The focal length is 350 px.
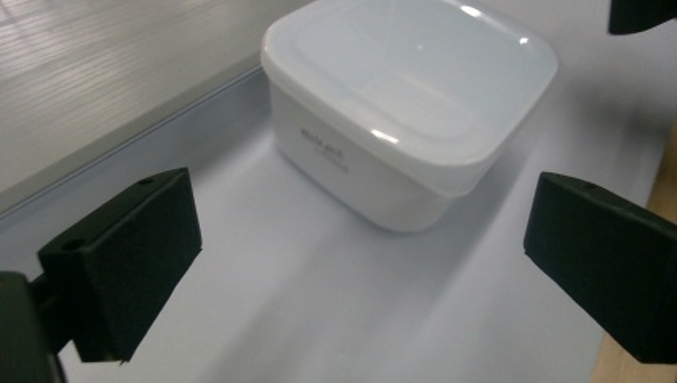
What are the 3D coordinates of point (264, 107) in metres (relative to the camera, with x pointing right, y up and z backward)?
(-0.046, 0.052, -0.214)

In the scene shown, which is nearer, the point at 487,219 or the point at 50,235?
the point at 50,235

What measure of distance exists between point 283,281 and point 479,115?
0.356ft

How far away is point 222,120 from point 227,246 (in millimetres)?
82

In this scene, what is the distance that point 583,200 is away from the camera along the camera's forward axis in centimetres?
7.6

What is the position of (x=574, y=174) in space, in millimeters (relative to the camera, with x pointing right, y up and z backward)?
(146, 11, -214)

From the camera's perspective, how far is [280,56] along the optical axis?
140 millimetres

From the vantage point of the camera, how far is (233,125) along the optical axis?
0.20 meters

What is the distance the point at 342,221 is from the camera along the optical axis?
0.578 ft

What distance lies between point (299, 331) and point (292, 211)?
58 mm

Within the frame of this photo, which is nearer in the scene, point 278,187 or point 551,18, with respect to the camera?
point 278,187

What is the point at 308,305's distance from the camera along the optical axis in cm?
15.1

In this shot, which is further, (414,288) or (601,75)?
(601,75)

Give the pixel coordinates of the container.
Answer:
[407,102]

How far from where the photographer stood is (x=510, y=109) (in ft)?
0.46

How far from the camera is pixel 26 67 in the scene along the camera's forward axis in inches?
7.47

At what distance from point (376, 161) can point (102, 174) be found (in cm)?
13.9

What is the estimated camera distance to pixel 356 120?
0.421ft
